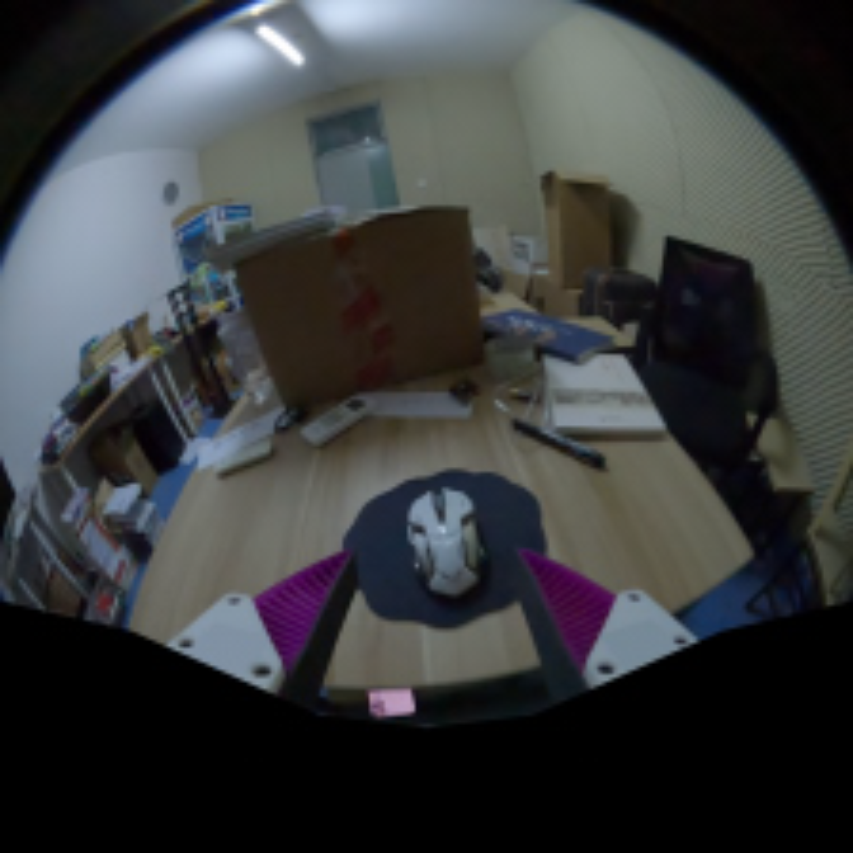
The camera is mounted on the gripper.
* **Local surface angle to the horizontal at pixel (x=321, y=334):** 90°
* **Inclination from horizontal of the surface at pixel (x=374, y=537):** 1°
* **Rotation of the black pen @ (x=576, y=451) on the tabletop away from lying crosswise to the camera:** 49°
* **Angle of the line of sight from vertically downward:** 54°
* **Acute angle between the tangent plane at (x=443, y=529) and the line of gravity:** 85°
